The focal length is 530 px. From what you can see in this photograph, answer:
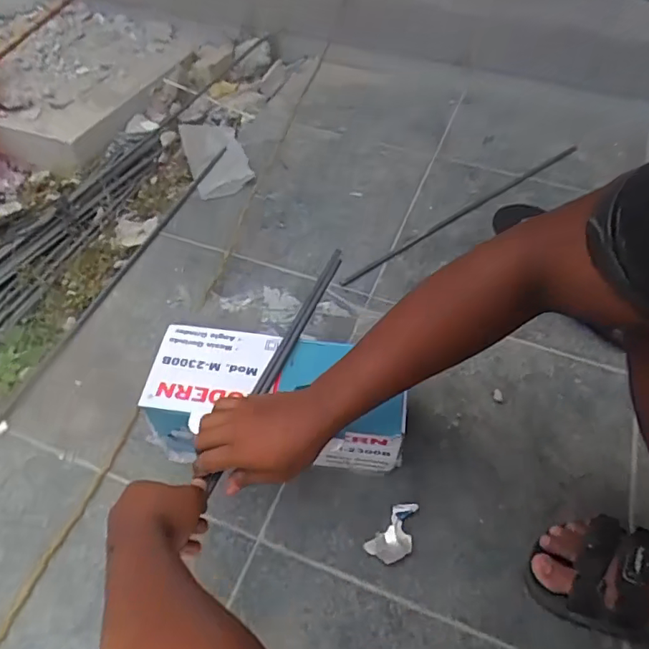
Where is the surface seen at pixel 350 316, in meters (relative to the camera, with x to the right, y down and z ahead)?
(0.040, -0.011, 0.803)

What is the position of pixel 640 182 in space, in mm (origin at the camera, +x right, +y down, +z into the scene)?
(209, -94, 350)

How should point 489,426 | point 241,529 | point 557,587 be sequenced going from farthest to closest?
point 489,426
point 241,529
point 557,587

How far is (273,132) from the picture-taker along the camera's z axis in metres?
1.160

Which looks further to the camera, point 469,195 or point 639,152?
point 639,152

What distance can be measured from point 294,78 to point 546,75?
58.2cm

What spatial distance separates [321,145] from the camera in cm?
107.1

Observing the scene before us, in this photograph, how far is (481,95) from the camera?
1.142 metres

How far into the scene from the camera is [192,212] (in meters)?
0.961

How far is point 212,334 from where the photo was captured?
2.099ft

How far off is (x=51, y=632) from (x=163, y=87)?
1059 millimetres

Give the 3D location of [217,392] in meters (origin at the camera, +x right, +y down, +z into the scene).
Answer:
(-0.120, 0.077, 0.593)

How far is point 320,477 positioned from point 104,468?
26.9 cm

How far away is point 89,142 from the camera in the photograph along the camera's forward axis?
1089 mm

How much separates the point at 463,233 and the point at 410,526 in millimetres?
530

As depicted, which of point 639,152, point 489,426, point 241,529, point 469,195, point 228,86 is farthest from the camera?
point 228,86

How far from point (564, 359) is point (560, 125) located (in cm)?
64.6

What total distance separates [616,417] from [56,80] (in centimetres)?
124.5

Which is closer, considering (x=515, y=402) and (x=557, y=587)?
(x=557, y=587)

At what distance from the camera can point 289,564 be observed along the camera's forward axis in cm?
59.5

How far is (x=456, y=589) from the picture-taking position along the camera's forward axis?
579mm

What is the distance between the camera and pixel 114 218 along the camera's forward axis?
97.5 centimetres

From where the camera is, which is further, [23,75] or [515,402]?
[23,75]
